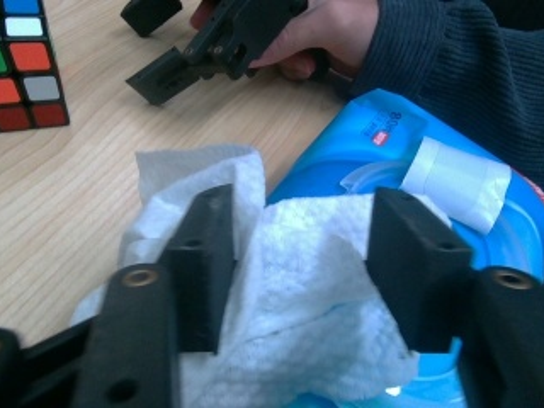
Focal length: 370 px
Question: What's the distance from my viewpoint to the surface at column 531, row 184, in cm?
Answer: About 17.3 cm from the camera.

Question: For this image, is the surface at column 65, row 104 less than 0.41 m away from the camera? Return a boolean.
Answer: true

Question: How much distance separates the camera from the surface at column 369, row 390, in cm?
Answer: It's roughly 9.7 cm from the lens.

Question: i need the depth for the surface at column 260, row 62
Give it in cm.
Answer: 23.8 cm from the camera.

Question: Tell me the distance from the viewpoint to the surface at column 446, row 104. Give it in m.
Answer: Estimated at 0.258 m.

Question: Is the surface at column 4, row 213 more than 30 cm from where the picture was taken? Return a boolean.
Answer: false

